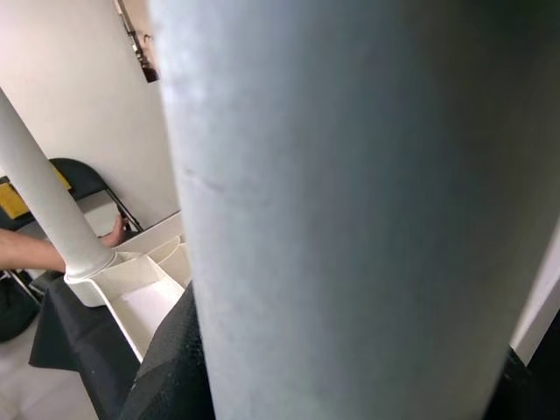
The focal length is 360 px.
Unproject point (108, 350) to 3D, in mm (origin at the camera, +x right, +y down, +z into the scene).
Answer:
(-149, 124, 306)

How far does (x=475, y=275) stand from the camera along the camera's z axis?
0.05m

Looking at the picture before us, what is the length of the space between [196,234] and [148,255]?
0.32 m

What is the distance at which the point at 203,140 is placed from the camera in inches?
1.84

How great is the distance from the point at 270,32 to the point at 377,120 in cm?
1.5

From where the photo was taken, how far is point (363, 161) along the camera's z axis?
41mm

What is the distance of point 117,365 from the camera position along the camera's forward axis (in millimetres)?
289

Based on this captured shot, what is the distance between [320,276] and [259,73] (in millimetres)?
26

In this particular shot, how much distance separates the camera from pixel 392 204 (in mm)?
43

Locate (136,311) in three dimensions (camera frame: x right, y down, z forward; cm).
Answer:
(-12.8, 9.3, 31.5)

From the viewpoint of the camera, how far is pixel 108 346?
0.31 m

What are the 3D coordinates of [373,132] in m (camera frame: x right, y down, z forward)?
(0.010, -0.008, 0.040)

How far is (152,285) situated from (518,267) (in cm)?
33.7

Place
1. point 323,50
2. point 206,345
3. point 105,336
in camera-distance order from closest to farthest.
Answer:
point 323,50, point 206,345, point 105,336

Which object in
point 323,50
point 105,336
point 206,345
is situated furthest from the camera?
point 105,336

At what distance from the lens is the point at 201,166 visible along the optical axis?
0.159 feet

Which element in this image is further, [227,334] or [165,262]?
[165,262]

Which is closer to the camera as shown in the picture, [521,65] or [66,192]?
[521,65]

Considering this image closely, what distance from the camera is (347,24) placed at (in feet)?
0.12

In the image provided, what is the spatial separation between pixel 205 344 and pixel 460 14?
60 mm

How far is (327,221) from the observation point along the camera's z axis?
44 millimetres

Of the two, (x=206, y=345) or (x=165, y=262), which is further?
(x=165, y=262)
